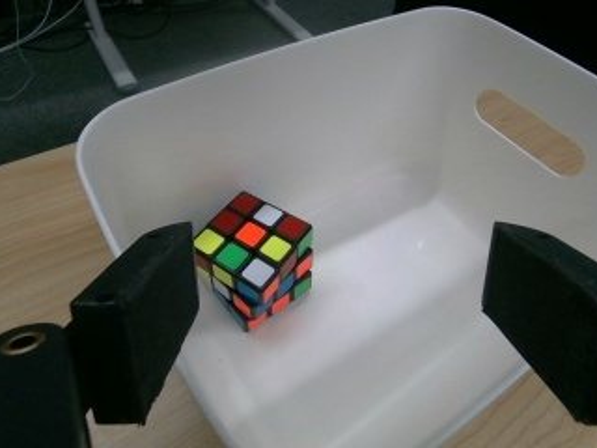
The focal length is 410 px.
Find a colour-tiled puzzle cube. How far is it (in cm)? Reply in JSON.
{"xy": [254, 254], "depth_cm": 24.0}
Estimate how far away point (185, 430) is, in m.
0.238
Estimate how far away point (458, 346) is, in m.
0.278
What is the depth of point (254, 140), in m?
0.252
